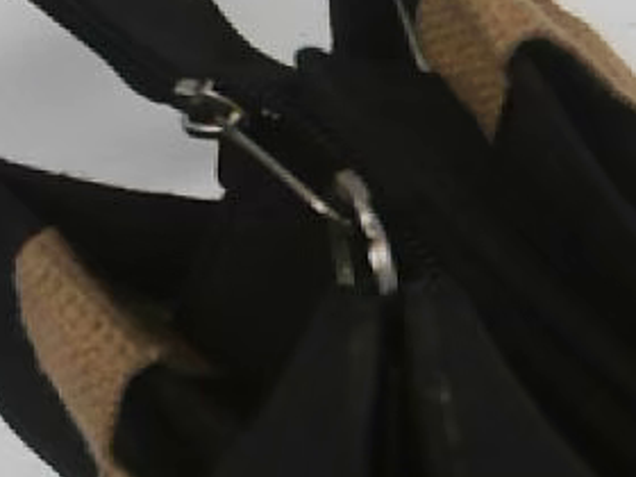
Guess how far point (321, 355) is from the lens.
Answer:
10 centimetres or so.
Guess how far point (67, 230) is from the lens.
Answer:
16 centimetres or so.
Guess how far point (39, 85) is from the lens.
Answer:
39 centimetres or so.
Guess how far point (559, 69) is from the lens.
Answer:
15 centimetres or so.
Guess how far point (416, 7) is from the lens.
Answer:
16 centimetres or so.
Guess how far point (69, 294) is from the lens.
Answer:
15 centimetres or so.
